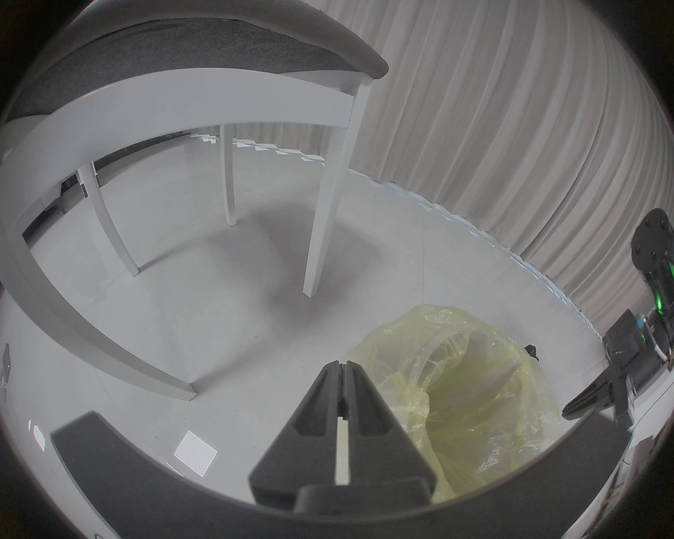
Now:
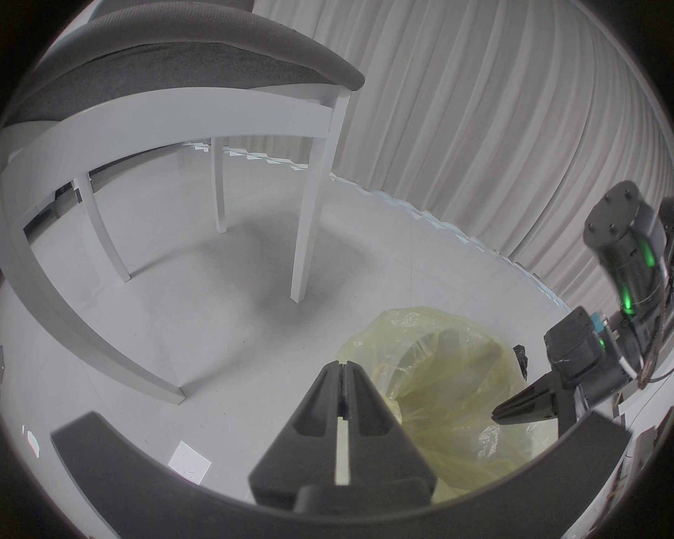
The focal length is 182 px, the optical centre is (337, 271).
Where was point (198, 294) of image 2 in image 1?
[208, 288]
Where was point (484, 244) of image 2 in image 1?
[495, 239]
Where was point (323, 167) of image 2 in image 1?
[343, 158]
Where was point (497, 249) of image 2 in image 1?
[508, 245]
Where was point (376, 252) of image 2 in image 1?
[389, 246]
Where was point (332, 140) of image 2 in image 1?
[353, 130]
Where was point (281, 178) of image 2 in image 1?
[290, 169]
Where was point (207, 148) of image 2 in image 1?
[215, 140]
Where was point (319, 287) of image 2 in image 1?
[331, 281]
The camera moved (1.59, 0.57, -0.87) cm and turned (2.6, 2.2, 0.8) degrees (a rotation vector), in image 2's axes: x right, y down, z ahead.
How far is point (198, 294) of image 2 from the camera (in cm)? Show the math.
Same point in image 1: (208, 288)
Lens distortion: too large to triangulate
Depth ≈ 37.1 cm
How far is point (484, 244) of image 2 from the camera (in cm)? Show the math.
Same point in image 1: (495, 239)
Lens distortion: too large to triangulate
Depth ≈ 112.7 cm
